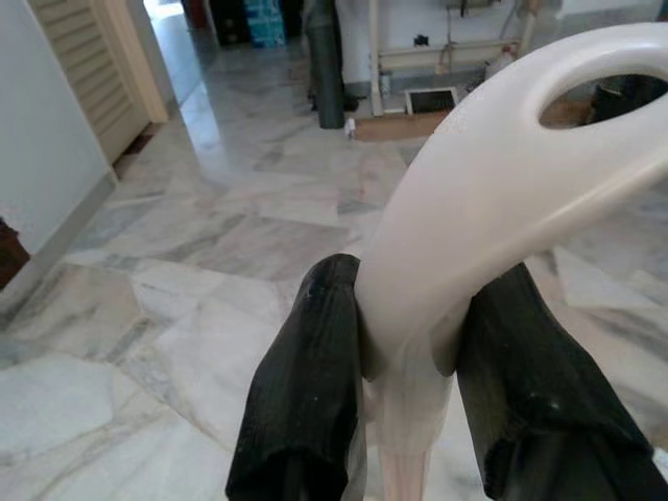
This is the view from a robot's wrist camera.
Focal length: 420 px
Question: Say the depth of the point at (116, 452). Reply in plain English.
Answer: Looks like 35.6 in.

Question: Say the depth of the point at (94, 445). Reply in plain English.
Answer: Looks like 36.2 in.

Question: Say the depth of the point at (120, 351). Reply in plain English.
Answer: Looks like 44.0 in.

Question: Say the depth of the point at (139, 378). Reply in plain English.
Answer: Looks like 41.1 in.

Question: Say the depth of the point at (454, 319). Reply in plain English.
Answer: Looks like 2.7 in.

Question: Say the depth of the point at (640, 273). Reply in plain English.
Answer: Looks like 45.2 in.

